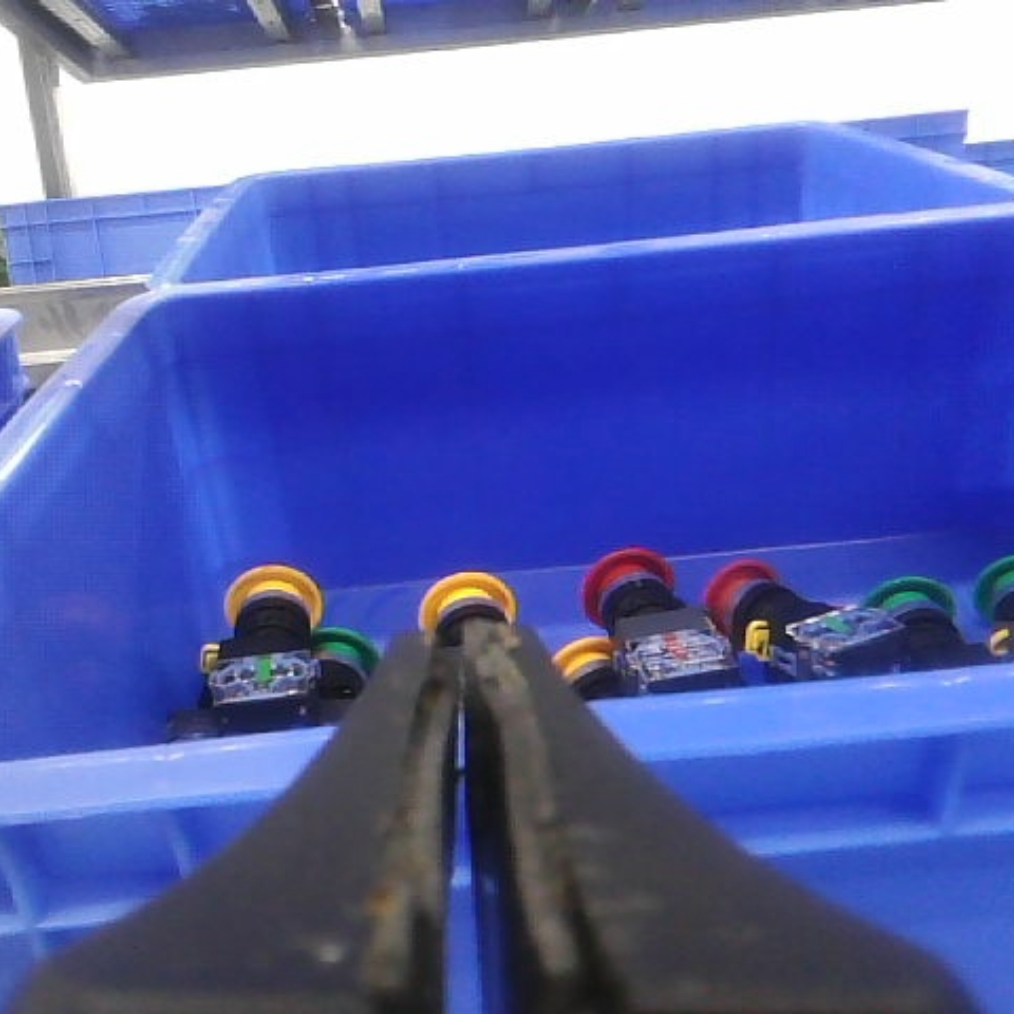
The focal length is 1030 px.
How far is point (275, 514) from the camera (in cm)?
49.8
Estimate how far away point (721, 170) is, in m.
0.761
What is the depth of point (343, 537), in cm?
50.5
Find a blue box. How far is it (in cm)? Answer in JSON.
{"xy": [757, 178], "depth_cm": 76.3}
